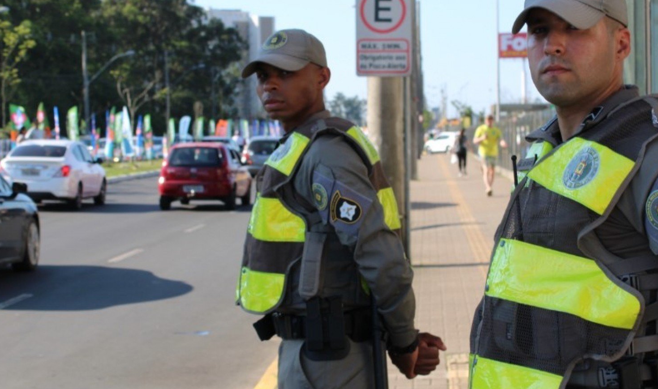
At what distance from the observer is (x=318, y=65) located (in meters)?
4.14

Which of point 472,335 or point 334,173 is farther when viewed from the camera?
point 334,173

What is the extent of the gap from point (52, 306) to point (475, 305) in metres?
4.22

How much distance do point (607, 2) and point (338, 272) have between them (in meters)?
1.38

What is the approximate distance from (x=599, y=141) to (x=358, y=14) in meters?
10.8

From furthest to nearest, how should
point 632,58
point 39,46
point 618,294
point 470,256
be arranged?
point 39,46
point 470,256
point 632,58
point 618,294

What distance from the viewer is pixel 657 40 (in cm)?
718

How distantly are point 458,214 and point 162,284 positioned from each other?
10.9 meters

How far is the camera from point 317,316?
3.78 m

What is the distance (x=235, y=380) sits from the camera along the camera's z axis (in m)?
8.58

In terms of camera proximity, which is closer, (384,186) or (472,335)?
(472,335)

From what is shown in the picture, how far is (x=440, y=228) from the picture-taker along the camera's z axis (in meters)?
20.4

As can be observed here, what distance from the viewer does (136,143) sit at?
215 feet

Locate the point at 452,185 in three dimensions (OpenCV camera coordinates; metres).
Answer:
(3.78, -0.27, 36.82)

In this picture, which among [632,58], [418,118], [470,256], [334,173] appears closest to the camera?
[334,173]

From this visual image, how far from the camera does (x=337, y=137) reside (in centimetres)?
389

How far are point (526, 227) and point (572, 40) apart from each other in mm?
452

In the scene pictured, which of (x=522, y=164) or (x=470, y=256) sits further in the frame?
(x=470, y=256)

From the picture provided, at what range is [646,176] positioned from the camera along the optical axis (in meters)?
2.65

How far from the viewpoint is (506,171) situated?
43960mm

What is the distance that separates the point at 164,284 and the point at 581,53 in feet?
37.4

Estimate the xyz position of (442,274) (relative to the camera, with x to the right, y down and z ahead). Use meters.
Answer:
(1.33, 0.93, 14.03)

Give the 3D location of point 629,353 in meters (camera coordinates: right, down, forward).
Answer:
(0.68, 0.36, 2.70)
